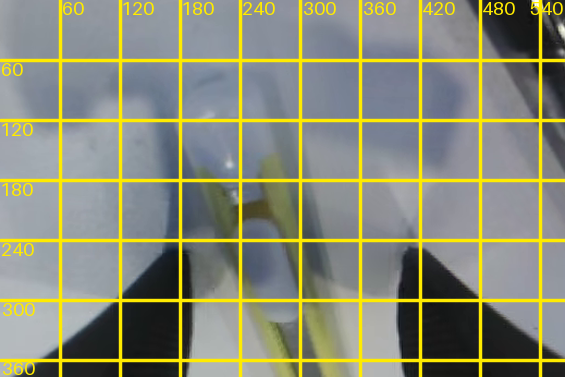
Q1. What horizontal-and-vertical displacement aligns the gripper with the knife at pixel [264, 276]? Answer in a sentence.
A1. 6 mm left and 9 mm up should do it.

